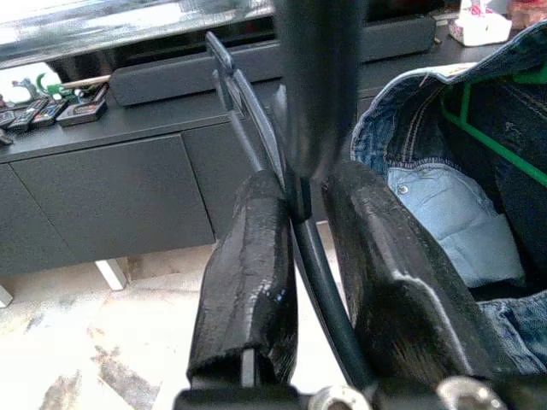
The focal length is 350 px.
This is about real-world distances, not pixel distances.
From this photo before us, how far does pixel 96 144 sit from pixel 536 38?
78.6cm

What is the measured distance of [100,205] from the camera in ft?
2.791

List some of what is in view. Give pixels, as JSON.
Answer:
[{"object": "thin dark plastic hanger", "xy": [256, 111]}]

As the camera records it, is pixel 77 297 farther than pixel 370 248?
Yes

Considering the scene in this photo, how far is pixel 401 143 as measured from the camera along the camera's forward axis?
309 millimetres

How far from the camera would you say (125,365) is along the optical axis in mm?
926

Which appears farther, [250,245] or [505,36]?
[505,36]

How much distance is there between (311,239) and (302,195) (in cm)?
1.1

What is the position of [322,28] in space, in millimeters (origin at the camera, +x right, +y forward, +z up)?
(9, 59, 29)

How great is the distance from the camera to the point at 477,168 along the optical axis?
0.296 meters

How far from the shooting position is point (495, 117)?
0.266m

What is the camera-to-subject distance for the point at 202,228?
3.015ft

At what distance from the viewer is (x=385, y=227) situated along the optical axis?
0.205 feet

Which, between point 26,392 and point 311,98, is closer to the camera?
point 311,98

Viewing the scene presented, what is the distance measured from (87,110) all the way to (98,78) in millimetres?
148

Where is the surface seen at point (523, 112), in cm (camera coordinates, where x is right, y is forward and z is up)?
(18.1, 24.3, 5.9)

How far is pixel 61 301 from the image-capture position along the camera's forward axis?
3.735 feet

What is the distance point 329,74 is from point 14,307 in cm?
143.3
